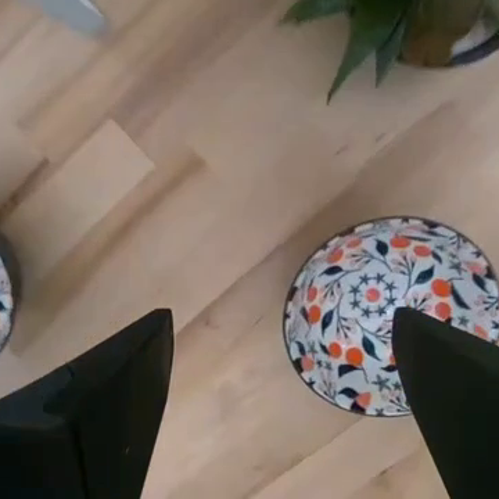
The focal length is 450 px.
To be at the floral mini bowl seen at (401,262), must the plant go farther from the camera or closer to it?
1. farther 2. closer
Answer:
1
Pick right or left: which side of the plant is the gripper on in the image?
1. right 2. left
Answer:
2
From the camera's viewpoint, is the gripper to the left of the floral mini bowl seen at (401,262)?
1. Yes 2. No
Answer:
1
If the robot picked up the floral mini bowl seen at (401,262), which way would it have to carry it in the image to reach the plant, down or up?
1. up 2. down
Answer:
1
